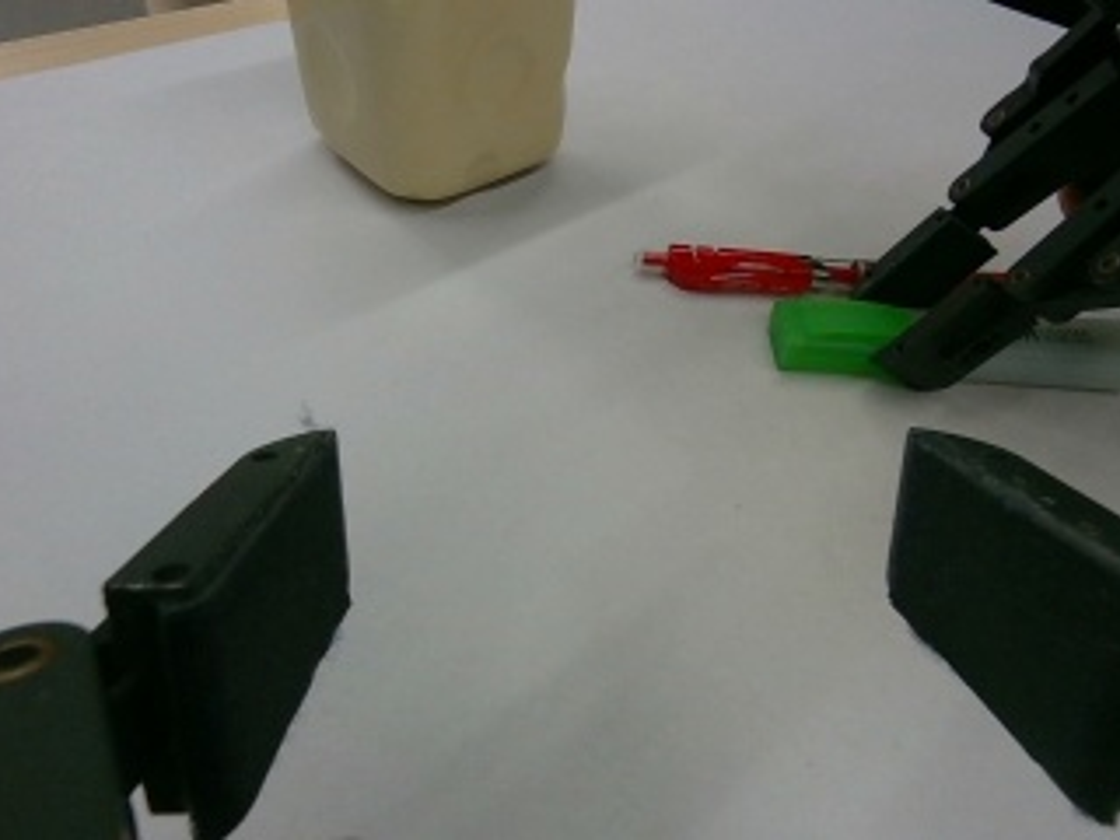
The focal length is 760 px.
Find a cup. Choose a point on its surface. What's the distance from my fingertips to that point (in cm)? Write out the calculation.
Where the fingertips would meet: pixel (624, 470), depth ≈ 11.4 cm
Cup: pixel (428, 89), depth ≈ 25.0 cm
Forward = object depth − fingertip depth = 25.0 − 11.4 = 13.6 cm
Right of the fingertips ≈ -5.3 cm
Down from the fingertips ≈ -11.7 cm
Straight-line distance = √(forward² + right² + down²) = √(13.6² + (-5.3)² + (-11.7)²) = 18.7 cm
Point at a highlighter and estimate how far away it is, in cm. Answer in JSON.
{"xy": [831, 330], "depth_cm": 23.6}
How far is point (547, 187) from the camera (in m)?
0.306
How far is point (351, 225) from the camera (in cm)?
27.9
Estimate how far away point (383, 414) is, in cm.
21.7
